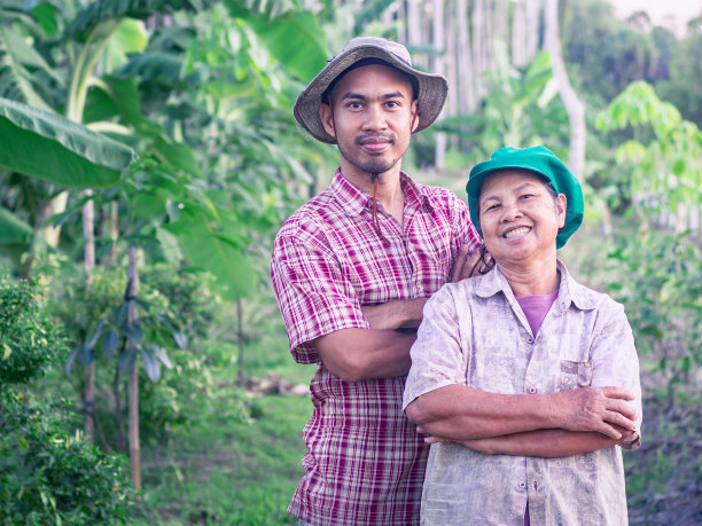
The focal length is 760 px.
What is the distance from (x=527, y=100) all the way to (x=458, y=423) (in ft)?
38.5

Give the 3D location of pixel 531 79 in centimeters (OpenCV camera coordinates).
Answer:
(298, -303, 1248)

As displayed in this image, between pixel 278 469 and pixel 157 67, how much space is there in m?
3.28

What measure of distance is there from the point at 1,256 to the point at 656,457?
8.39 meters

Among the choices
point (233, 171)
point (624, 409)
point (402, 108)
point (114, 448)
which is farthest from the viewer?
point (233, 171)

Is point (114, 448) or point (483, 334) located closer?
point (483, 334)

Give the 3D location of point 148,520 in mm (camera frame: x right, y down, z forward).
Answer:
(-1165, 1485, 4348)

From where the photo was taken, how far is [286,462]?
17.9 feet

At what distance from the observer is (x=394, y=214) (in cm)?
248

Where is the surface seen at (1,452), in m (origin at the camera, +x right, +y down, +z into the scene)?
(-1.30, 0.70, 2.81)

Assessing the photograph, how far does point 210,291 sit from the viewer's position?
5227 millimetres

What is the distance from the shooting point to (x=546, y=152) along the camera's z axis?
2150 mm

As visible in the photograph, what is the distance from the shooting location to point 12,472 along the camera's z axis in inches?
116

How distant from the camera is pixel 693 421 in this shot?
4.86 m

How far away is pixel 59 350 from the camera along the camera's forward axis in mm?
2951

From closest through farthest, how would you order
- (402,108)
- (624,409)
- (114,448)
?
(624,409) < (402,108) < (114,448)

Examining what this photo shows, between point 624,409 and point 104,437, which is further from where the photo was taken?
point 104,437

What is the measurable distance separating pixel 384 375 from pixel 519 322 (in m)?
0.41

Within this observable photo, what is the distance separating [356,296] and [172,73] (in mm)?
4232

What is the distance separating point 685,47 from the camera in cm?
2136

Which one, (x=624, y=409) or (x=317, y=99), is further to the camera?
(x=317, y=99)

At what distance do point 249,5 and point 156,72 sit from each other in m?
1.48

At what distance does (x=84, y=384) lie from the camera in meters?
4.44
